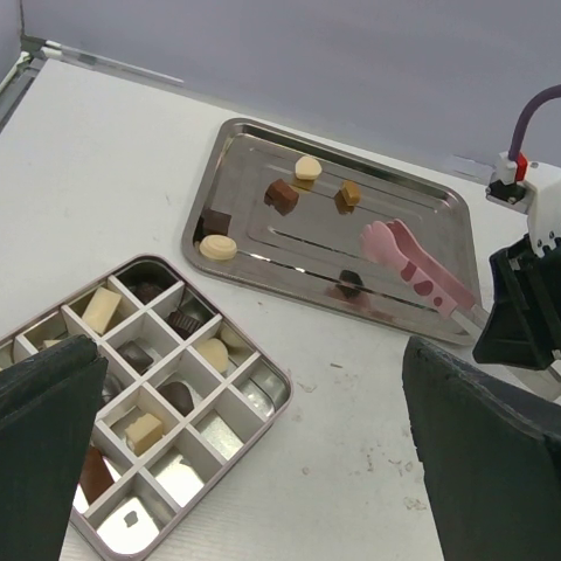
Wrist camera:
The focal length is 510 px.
### Relative to the dark chocolate located at (131, 351), tell me if the metal tray located at (297, 248) is right or left in the image.
right

### To be placed on the metal tray located at (297, 248), does the dark chocolate located at (131, 351) have to go down or up in the frame?
up

### Does 18 centimeters of forward motion overshoot the dark chocolate located at (131, 351), in terms of where the gripper's fingertips end up?
yes

